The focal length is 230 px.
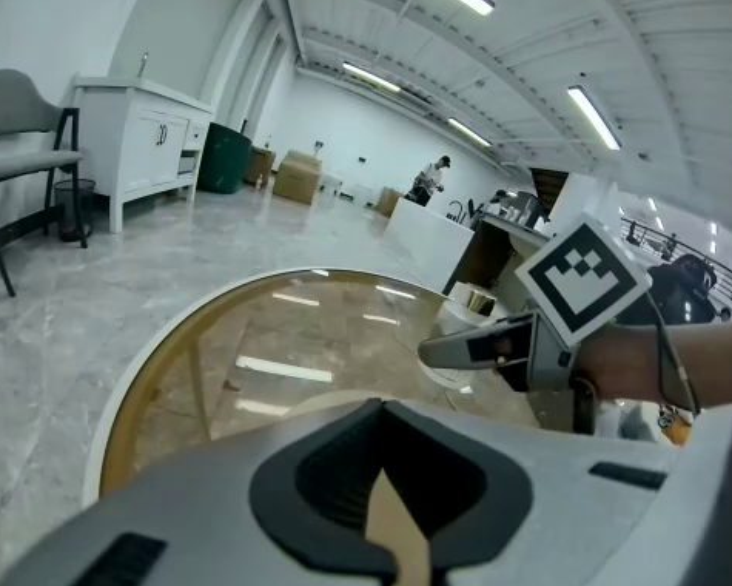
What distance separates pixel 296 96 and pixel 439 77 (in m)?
3.074

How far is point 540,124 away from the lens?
114.60 inches

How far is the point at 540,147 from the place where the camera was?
144.86 inches

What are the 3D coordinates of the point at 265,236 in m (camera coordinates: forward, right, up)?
(1.608, -0.731, 0.405)

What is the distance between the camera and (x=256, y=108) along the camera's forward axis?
10.662 feet

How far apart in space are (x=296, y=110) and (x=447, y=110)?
332.5 centimetres

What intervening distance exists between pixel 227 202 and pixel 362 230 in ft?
5.283

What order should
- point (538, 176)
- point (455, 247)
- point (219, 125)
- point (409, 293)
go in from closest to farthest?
point (409, 293)
point (219, 125)
point (455, 247)
point (538, 176)

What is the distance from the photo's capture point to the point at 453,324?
0.218 meters

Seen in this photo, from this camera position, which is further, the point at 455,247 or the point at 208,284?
the point at 455,247

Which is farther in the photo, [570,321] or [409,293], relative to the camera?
[409,293]

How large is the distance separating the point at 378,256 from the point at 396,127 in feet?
14.285

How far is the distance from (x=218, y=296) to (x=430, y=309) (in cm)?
39.0

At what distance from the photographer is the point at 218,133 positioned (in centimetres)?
164.3

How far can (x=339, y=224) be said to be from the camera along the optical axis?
9.059ft

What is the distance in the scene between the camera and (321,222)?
2.511 metres

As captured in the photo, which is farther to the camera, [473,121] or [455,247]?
[473,121]

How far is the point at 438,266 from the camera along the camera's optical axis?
8.414ft

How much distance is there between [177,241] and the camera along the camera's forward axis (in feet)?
3.648

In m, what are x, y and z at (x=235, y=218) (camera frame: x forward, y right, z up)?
(1.707, -1.059, 0.594)

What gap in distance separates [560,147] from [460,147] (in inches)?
92.74

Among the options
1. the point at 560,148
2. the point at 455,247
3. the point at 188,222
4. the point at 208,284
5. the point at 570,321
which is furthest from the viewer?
the point at 560,148

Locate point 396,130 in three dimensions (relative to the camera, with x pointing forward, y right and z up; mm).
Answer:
(4719, 667, 3805)
